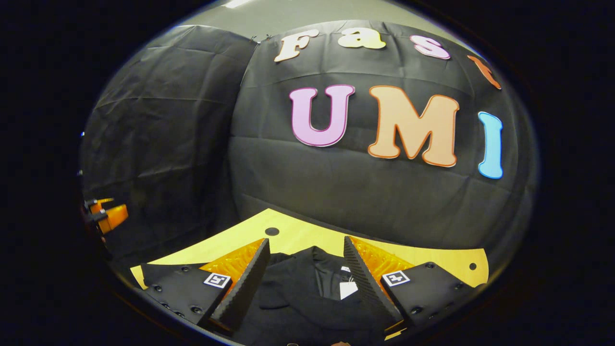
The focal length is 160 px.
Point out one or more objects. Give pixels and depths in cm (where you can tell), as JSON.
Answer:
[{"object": "black garment", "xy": [312, 288]}, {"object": "yellow table", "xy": [297, 236], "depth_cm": 54.9}]

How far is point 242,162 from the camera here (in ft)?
2.969

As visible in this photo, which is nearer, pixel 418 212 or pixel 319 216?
pixel 418 212

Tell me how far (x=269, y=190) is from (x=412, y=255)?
29.61 inches

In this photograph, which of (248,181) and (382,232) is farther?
(248,181)

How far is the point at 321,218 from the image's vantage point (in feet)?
2.317

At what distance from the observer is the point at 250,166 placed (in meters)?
0.878

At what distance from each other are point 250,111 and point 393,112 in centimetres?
75.6

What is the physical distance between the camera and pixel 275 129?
725 millimetres

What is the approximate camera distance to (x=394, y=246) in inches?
19.57

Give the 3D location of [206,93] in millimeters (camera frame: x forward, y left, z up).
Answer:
(690, 617, 677)

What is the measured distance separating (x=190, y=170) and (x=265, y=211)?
54.1 centimetres

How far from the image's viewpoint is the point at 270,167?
79.3 cm

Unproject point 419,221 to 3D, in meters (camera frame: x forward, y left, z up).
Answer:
(0.474, -0.440, -0.144)

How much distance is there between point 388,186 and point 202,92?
117.8 centimetres

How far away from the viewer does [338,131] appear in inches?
22.23

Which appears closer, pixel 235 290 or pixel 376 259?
pixel 235 290

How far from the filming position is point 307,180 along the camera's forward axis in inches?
27.45
